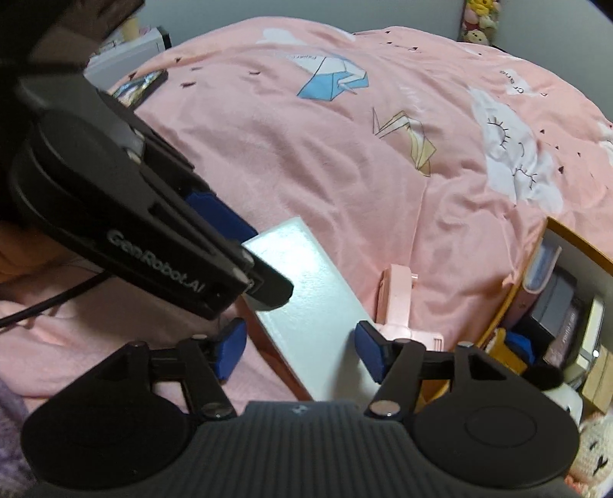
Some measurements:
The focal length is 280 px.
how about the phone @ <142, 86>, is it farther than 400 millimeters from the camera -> No
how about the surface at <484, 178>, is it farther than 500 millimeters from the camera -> No
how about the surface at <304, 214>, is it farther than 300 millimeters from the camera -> No
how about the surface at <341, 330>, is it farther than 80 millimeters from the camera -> Yes
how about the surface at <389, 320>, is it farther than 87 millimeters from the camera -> Yes
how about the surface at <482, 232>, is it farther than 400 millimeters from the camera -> No
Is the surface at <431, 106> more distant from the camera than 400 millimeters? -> No
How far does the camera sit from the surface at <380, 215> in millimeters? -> 254 millimeters
